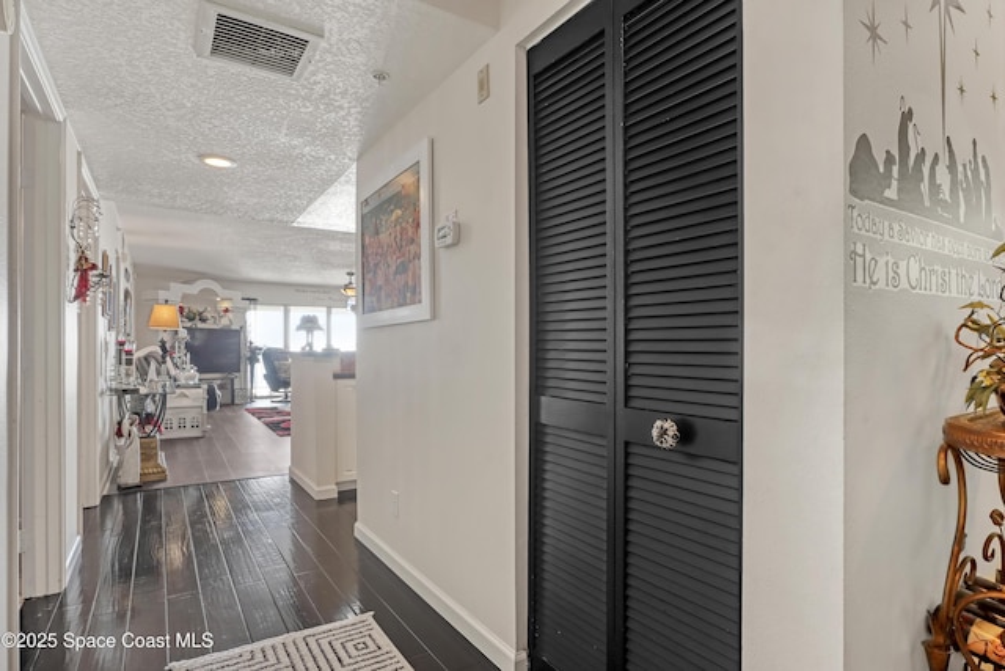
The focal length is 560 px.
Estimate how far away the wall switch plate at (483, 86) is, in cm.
206.4
